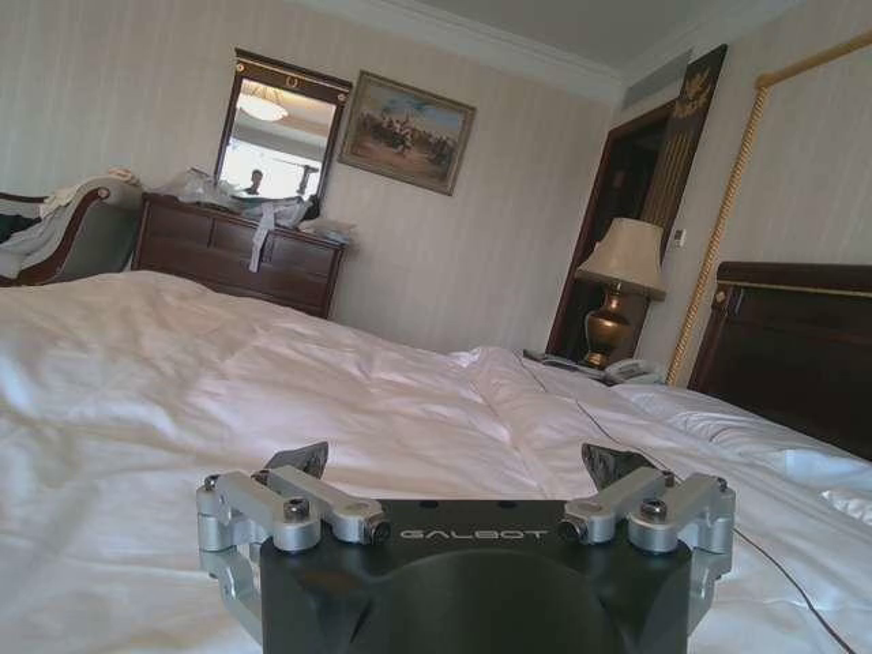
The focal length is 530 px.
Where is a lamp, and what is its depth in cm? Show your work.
Position in the image: (621, 262)
Endpoints: (617, 218), (622, 341)
Apparent span = √((622 - 617)² + (341 - 218)²) = 123 px
Real span ≈ 59.2 cm
Distance = focal length × real span / apparent span = 530 × 59.2 / 123 = 255.1 cm
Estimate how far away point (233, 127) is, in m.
3.48
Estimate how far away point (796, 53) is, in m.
2.10
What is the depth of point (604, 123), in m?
3.79
